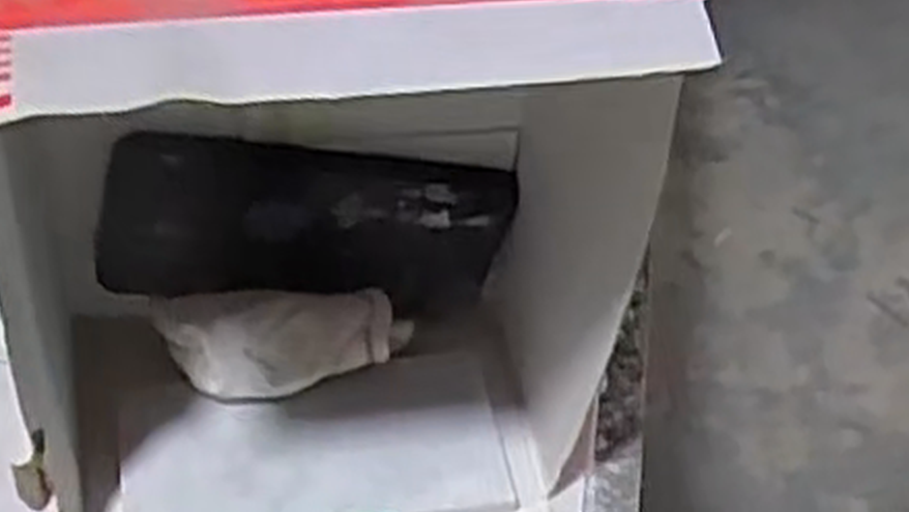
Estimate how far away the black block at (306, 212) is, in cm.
50.9
